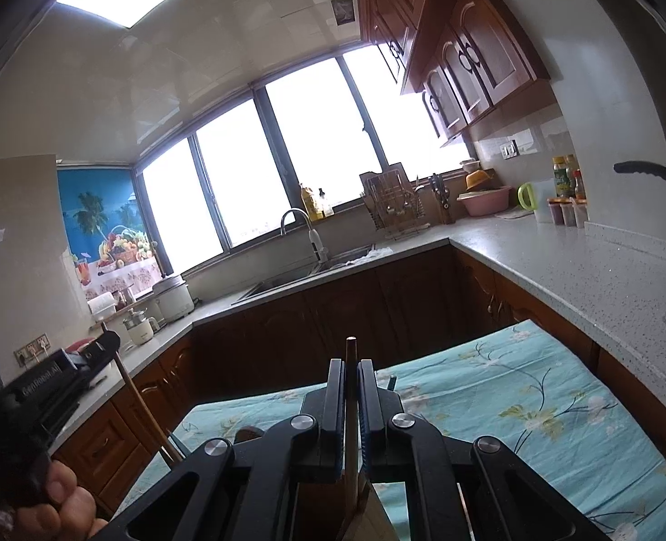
Compare pixel (490, 200) with pixel (176, 222): which one is closer to the camera?
Pixel (490, 200).
camera to pixel (295, 67) distance pls
In meters, please.
1.68 metres.
What depth would a depth sensor at the camera report for pixel (503, 147)? In meters, please.
1.29 metres.
Depth of pixel (326, 100) from the viewer? In meters, please.
1.76 metres.
What distance separates pixel (258, 348) from the camera? In meters, please.
1.41 metres.
